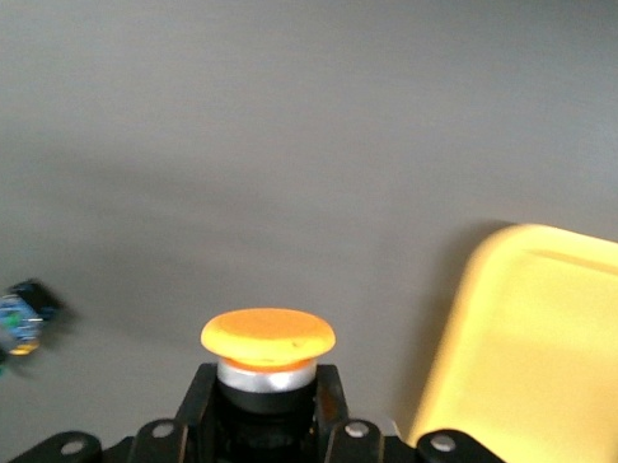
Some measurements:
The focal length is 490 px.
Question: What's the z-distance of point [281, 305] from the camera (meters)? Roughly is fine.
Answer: 0.35 meters

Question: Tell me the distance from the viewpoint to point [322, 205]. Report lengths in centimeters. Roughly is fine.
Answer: 33 centimeters

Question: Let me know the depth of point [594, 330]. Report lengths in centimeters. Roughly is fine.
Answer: 34 centimeters

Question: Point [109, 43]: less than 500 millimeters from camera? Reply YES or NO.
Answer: YES

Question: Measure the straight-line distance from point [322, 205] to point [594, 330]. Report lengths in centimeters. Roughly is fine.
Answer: 20 centimeters

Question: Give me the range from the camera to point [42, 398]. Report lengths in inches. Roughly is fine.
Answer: 15 inches

